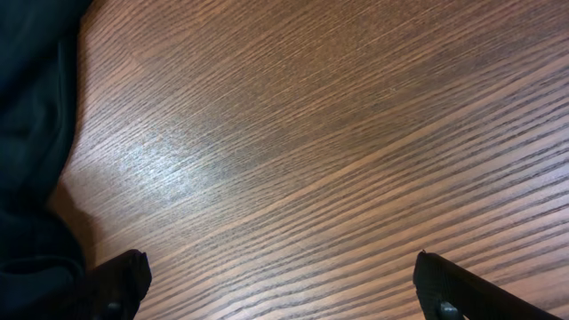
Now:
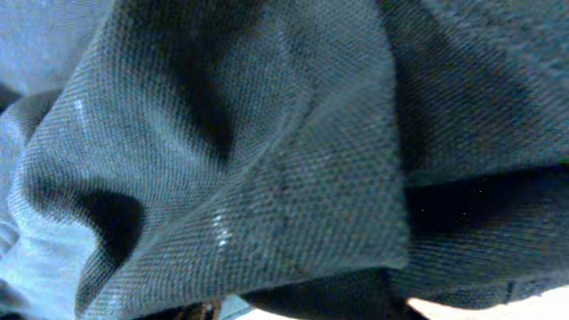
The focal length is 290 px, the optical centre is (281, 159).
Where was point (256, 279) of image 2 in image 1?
moved
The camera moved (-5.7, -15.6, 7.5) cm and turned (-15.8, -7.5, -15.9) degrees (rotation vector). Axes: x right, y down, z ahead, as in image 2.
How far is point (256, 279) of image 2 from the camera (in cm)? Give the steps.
Match in image 1: it moved, so can't triangulate
Depth by eye ≈ 6.2 cm
